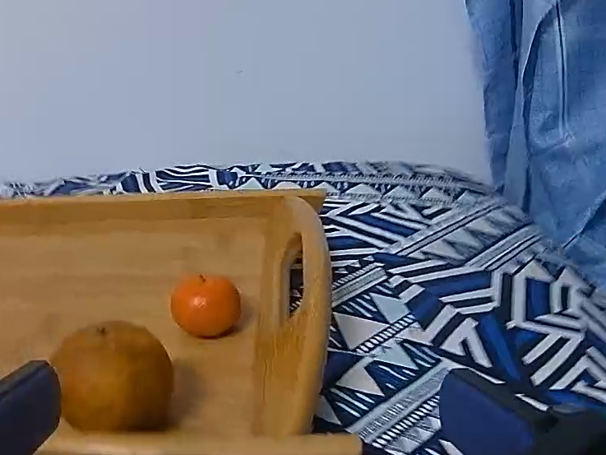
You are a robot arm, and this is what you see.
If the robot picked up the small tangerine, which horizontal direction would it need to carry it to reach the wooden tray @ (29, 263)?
Left
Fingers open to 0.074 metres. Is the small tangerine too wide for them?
Nope
